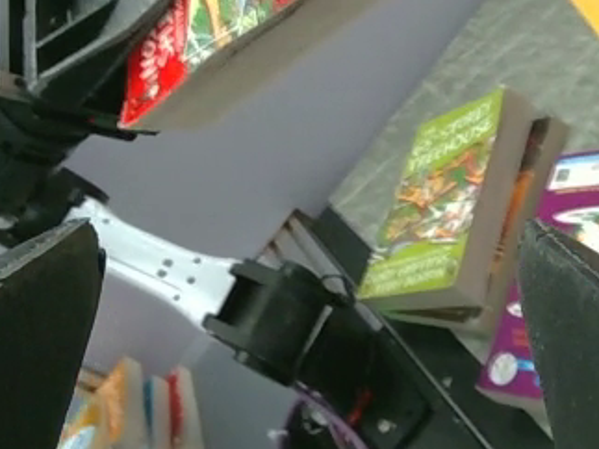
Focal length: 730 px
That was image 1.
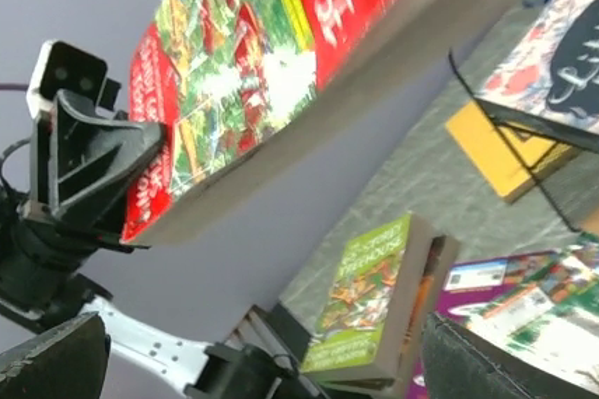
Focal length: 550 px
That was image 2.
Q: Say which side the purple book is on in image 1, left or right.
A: Right
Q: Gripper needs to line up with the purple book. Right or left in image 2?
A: Right
